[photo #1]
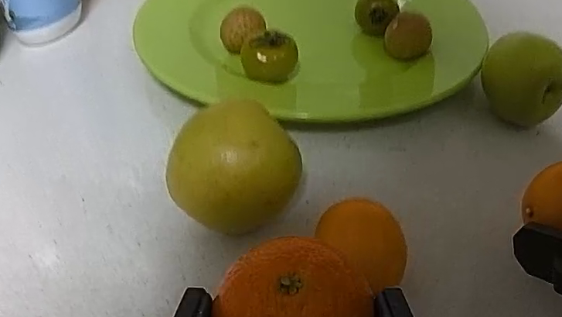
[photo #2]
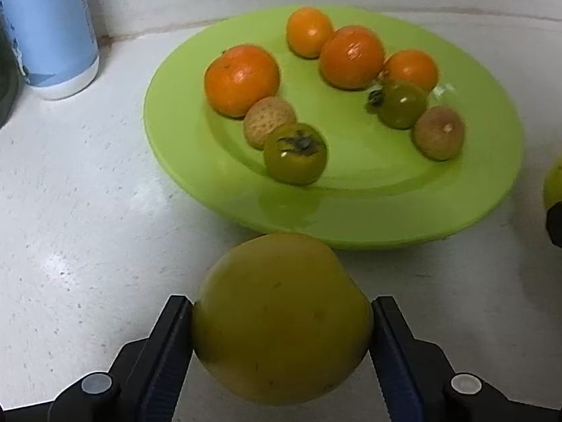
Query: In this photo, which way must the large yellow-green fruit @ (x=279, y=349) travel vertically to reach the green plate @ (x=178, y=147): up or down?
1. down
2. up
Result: 2
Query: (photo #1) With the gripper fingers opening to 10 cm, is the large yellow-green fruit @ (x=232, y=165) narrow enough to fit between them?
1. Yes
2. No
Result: 1
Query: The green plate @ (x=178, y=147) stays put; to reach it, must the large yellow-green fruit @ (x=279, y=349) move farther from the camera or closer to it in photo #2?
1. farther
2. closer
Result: 1
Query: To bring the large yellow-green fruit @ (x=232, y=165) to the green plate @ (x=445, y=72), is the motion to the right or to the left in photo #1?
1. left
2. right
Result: 2
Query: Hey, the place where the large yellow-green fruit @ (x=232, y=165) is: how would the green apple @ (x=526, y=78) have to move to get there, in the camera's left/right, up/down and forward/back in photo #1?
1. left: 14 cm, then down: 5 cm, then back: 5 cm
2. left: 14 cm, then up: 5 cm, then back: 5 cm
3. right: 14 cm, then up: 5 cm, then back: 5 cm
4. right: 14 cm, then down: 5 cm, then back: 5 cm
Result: 1
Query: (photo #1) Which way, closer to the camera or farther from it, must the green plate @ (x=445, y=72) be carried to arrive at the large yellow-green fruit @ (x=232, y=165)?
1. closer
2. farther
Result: 1
